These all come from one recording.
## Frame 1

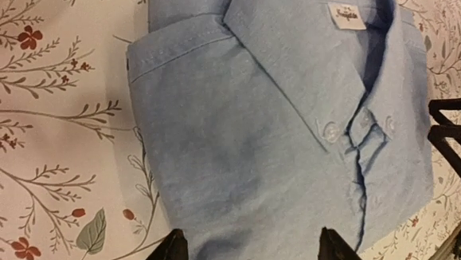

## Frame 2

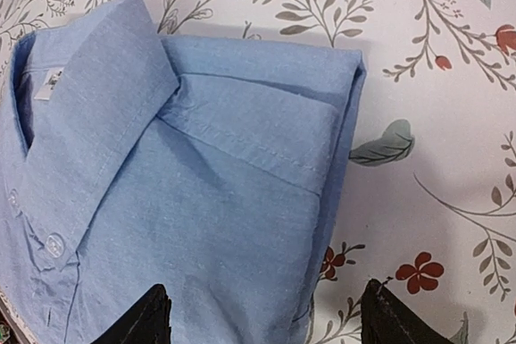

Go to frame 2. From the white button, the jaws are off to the right as seen in the photo.
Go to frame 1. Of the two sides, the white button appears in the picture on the right.
